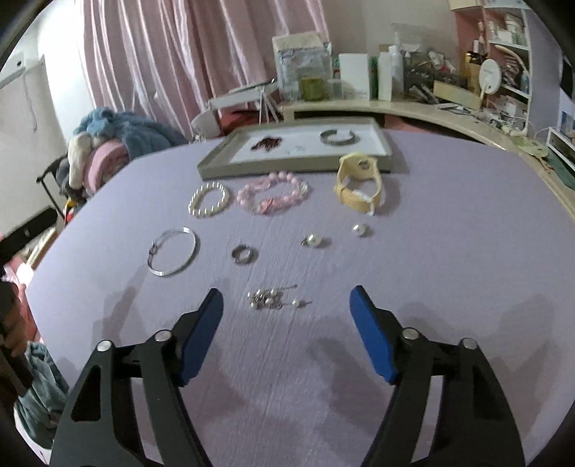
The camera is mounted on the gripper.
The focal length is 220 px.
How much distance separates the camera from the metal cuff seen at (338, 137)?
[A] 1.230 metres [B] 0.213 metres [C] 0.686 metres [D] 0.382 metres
D
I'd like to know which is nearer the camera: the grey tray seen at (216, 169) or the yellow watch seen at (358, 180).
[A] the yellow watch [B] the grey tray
A
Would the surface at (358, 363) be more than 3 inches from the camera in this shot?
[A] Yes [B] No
A
